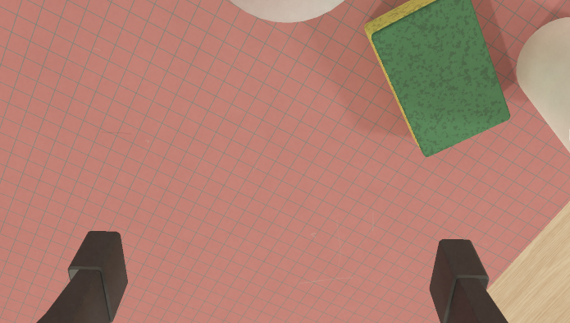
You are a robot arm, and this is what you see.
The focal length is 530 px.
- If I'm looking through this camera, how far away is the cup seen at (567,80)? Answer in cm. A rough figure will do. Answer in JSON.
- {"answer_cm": 29}
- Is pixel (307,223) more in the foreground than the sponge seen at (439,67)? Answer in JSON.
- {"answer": false}
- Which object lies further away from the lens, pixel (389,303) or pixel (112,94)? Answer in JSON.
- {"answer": "pixel (389,303)"}
